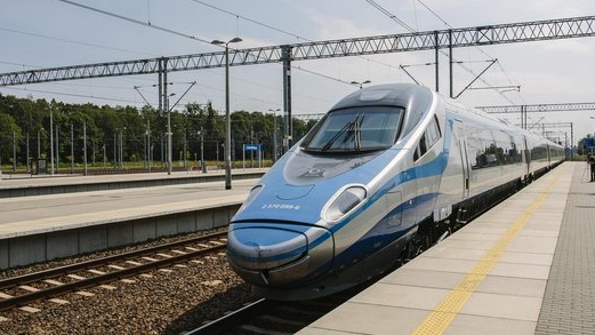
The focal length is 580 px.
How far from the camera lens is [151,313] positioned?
7.84 m

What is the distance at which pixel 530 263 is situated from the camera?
8.41m

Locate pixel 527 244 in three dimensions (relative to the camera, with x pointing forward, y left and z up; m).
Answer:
(10.24, -4.17, -1.39)

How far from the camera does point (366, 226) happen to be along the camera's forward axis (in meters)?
6.84

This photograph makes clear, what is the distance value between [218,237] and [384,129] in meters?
7.50

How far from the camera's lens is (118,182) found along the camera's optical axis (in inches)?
1246

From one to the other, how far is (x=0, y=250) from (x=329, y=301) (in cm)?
703

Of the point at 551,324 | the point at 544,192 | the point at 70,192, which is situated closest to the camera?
the point at 551,324

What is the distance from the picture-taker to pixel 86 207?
18.4 metres

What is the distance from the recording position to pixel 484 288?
22.3 feet

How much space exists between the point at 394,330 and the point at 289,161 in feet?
11.4

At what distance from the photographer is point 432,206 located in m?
8.91

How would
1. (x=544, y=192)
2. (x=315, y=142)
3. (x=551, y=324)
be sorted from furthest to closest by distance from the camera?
(x=544, y=192), (x=315, y=142), (x=551, y=324)

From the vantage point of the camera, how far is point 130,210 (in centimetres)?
1686

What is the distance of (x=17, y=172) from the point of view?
66.2m

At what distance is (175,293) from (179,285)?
1.73ft

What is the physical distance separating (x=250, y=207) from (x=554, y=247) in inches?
234

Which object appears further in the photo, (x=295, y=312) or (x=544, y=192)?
(x=544, y=192)

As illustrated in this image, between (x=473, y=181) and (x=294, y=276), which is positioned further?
(x=473, y=181)

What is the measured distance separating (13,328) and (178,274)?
10.7 ft

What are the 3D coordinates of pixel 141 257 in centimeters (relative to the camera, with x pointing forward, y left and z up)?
(1220, 324, -188)

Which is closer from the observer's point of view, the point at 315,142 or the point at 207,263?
the point at 315,142

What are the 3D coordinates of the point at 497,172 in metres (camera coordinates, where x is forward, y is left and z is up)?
(15.49, -5.46, -0.12)
